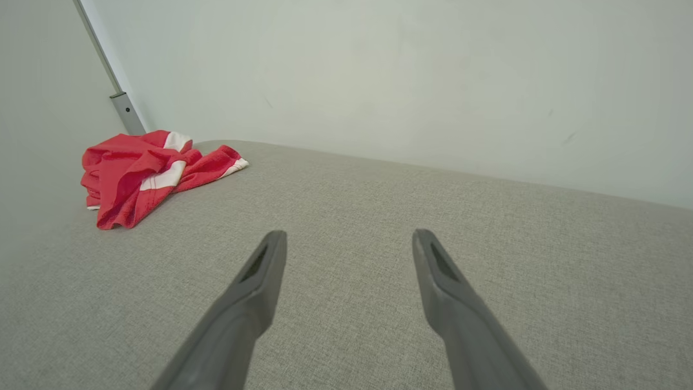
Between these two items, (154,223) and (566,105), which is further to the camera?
(566,105)

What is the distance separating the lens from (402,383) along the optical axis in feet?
0.599

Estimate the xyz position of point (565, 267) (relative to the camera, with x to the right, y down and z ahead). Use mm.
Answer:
(169, 56, 234)

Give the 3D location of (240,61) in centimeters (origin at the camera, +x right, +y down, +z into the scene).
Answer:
(-21.8, -27.5, 66.7)

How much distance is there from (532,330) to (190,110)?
88.0cm

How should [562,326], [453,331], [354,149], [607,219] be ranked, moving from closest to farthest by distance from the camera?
1. [453,331]
2. [562,326]
3. [607,219]
4. [354,149]

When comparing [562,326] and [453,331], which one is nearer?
[453,331]

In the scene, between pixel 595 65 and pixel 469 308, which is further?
pixel 595 65

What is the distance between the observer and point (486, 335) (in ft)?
0.214

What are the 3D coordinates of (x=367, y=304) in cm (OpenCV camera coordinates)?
(1.5, 7.9, 22.8)

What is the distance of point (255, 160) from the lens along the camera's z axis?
473 mm

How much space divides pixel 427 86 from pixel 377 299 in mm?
381

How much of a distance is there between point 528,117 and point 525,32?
11.4cm

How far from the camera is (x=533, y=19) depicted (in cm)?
38.9

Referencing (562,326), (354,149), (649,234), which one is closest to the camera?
(562,326)

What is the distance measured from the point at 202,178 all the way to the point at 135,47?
631mm

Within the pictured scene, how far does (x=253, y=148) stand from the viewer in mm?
528

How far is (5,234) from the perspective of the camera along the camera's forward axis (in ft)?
2.401

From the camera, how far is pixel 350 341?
0.208 m

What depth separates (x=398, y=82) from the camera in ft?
1.711

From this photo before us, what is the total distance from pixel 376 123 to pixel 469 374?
545mm

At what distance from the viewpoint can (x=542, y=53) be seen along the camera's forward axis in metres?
0.402

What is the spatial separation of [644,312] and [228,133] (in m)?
0.814
